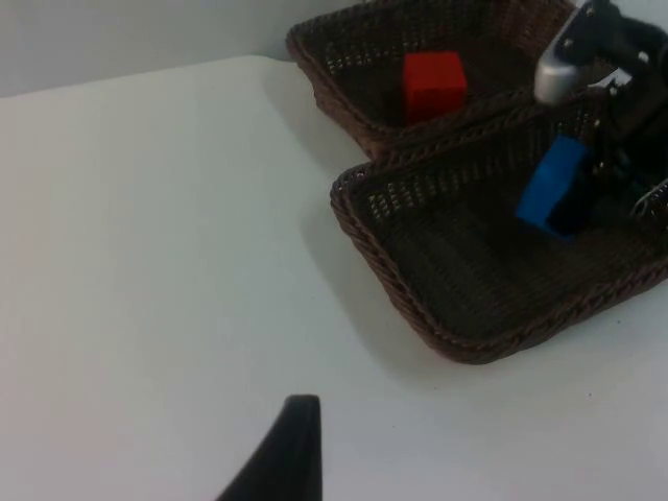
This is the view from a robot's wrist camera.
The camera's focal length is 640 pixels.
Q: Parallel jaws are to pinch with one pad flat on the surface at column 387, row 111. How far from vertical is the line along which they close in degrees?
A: ~2°.
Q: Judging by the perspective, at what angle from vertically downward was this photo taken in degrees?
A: ~39°.
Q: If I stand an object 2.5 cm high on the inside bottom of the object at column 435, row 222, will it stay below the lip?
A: Yes.
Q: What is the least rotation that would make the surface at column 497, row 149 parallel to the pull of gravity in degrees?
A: ~18°.
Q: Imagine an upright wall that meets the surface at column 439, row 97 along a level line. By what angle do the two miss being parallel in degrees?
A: ~1°.
